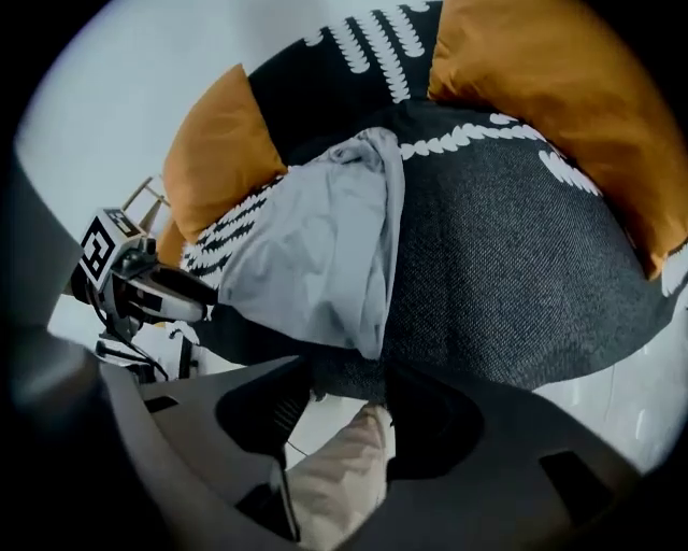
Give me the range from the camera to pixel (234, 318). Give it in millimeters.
I'd say 222 millimeters.
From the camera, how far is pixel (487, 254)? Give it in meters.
Estimated at 0.100 meters.
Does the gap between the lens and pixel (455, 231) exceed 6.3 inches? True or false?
False
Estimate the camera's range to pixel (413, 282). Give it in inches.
About 4.9 inches.
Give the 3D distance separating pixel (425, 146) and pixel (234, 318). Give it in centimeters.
Just about 36.9 centimeters.
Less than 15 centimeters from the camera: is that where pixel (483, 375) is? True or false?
True
